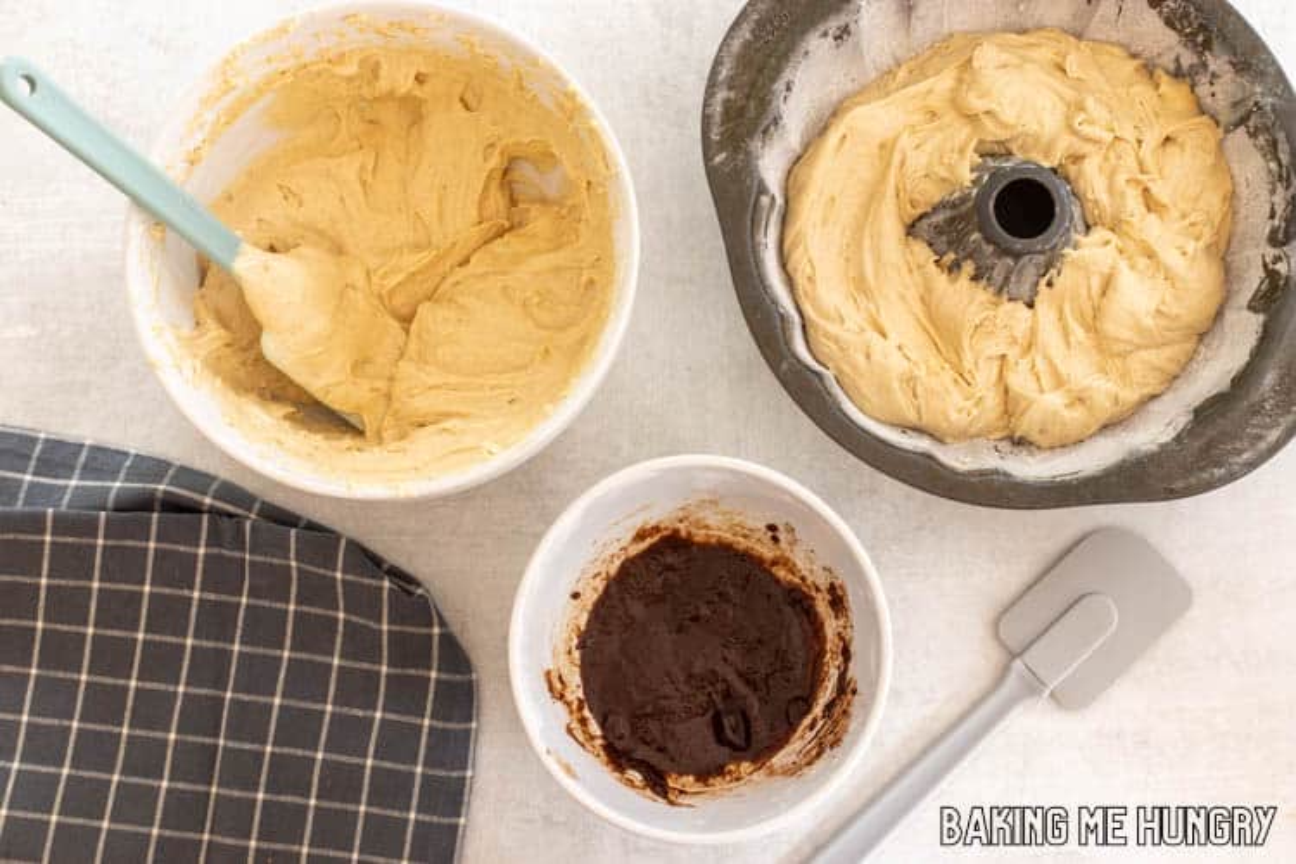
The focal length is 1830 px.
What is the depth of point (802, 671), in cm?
72.6
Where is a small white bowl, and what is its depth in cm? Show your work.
Location: (616, 526)
Endpoints: (654, 460), (733, 840)
Size in pixels = √((733 - 654)² + (840 - 460)²) = 388 px
True size ≈ 14.8 cm
Distance = focal length · true size / size in pixels = 1830 · 14.8 / 388 = 69.8 cm
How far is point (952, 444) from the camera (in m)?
0.709
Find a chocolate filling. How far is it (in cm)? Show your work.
Location: (698, 659)
Endpoints: (605, 742), (788, 583)
Size in pixels = √((788 - 605)² + (742 - 583)²) = 242 px
True size ≈ 9.6 cm
Distance = focal length · true size / size in pixels = 1830 · 9.6 / 242 = 72.6 cm
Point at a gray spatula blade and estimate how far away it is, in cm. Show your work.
Location: (1125, 590)
Endpoints: (1013, 654), (1165, 560)
Size in pixels = √((1165 - 1013)² + (654 - 560)²) = 179 px
True size ≈ 7.3 cm
Distance = focal length · true size / size in pixels = 1830 · 7.3 / 179 = 74.6 cm
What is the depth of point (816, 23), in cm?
70.1
